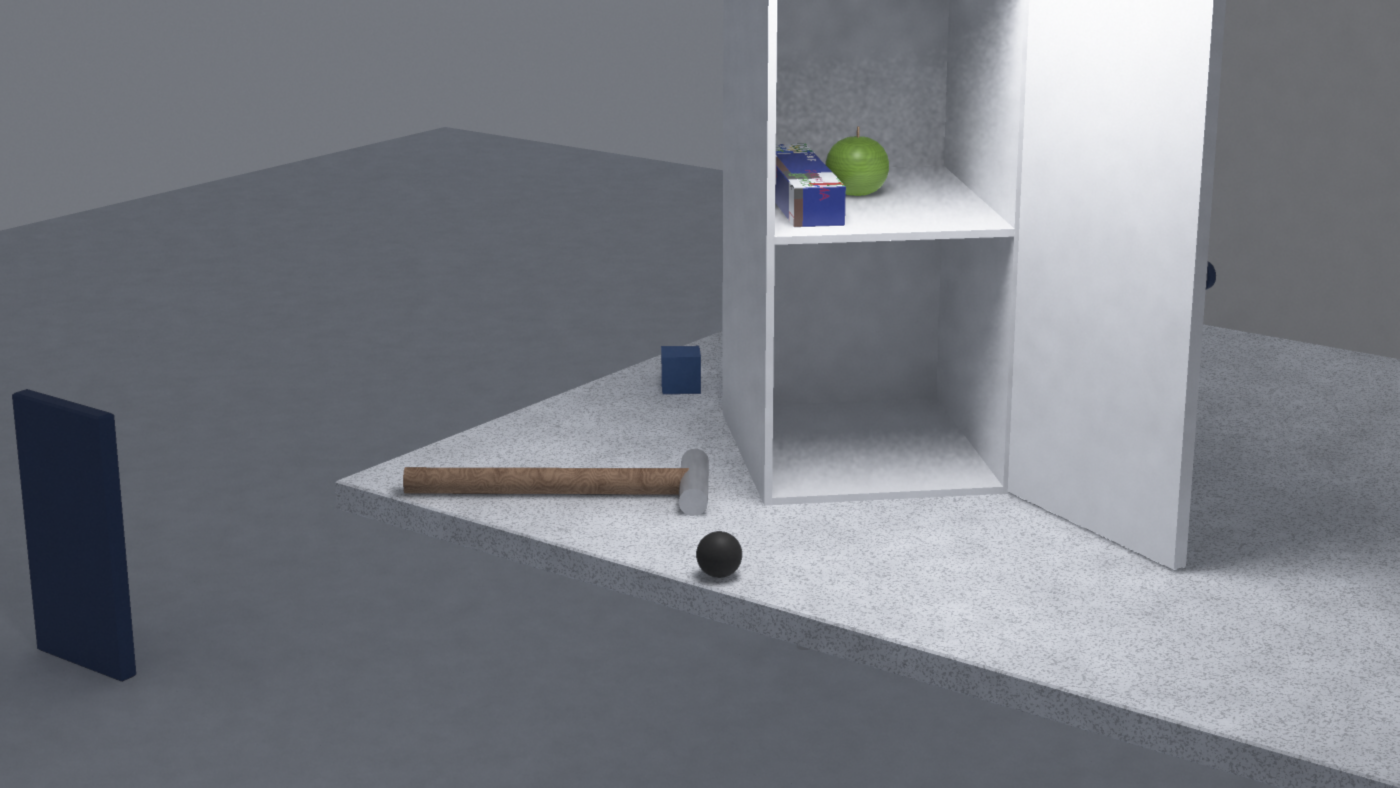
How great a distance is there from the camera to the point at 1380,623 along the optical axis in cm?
183.2

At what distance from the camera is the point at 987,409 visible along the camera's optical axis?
2161 mm

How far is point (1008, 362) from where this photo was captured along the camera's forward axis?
6.817 feet

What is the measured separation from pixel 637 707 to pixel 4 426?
6.832 ft

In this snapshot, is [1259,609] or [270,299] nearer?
[1259,609]

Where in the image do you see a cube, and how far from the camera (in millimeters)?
(681, 369), 2398 millimeters

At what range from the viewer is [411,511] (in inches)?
82.70

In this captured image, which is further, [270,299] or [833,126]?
[270,299]

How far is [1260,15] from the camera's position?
552.1 centimetres

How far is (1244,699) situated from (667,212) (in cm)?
553.7

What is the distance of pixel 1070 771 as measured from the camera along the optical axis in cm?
354.9

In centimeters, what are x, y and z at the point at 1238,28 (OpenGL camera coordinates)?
(133.6, 90.7, -559.1)

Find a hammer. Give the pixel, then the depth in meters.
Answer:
(570,481), 2.101 meters

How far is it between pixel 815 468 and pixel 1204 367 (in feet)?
1.861

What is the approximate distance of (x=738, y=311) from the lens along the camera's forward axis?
2.200 metres

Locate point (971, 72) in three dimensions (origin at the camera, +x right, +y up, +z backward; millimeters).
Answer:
(261, 309, -2167)

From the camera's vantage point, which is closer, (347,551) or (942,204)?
(942,204)

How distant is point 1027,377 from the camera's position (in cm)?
206.2

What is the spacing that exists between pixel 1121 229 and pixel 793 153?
0.381 metres
